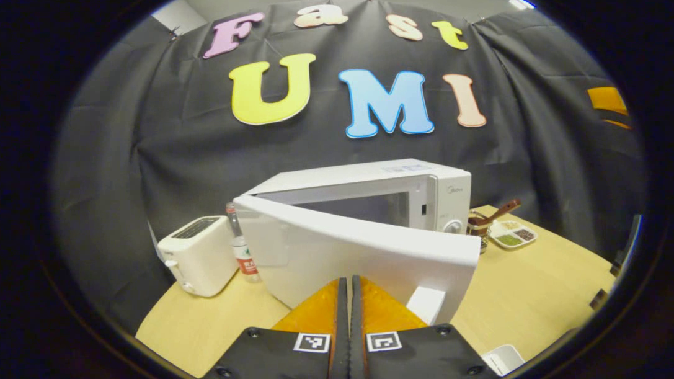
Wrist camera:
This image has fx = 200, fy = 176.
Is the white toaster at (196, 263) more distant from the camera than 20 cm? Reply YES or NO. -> YES
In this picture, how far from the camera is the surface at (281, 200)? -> 32 cm
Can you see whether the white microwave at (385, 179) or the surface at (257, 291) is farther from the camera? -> the surface at (257, 291)
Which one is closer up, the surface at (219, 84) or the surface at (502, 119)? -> the surface at (219, 84)
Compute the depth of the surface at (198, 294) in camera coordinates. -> 34 cm
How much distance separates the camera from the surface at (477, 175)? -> 72 cm
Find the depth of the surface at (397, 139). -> 70 cm
